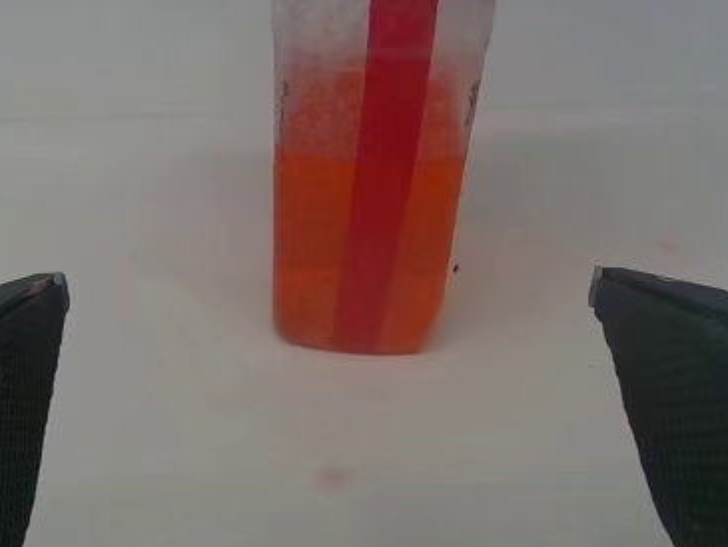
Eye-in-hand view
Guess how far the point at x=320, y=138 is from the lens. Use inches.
Around 6.7 inches.

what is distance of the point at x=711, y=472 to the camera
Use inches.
3.3 inches or so.

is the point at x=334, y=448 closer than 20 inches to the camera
Yes

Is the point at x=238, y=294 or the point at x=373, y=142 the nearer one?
That's the point at x=373, y=142.

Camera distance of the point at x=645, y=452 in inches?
Roughly 3.9 inches.

